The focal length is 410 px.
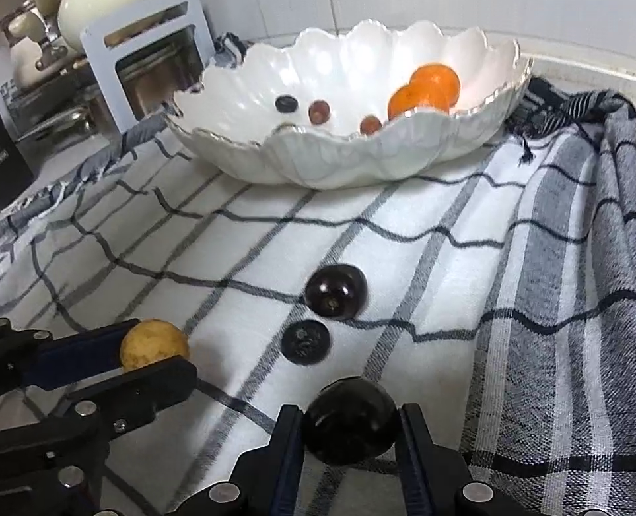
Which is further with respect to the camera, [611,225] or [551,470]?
[611,225]

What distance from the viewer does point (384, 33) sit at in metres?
0.381

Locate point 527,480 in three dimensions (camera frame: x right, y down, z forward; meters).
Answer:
(0.070, 0.073, 0.108)

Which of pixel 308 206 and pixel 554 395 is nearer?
pixel 554 395

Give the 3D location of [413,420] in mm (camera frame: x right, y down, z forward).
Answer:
(26, 44, 102)

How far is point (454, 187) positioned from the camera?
24.8 cm

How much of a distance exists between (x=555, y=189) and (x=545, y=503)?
17.9cm

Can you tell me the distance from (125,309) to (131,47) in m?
0.344

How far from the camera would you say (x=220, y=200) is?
0.297 metres

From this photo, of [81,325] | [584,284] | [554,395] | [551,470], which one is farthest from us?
[81,325]

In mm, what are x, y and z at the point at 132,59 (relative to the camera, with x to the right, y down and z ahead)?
(-228, -248, 418)

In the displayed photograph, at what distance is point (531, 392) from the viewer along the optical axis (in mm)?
131

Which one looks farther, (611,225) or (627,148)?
(627,148)

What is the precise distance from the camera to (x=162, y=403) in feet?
0.421

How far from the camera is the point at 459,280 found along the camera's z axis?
0.188 meters

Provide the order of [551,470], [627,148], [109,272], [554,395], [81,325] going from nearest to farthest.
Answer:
[551,470] → [554,395] → [627,148] → [81,325] → [109,272]

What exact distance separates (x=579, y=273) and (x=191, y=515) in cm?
18.5

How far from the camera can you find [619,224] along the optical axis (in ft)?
0.468

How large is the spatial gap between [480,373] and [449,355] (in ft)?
0.071

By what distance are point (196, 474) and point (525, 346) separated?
145 millimetres

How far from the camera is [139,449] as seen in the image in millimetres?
159

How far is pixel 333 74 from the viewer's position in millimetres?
391

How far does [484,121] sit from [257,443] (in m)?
0.204
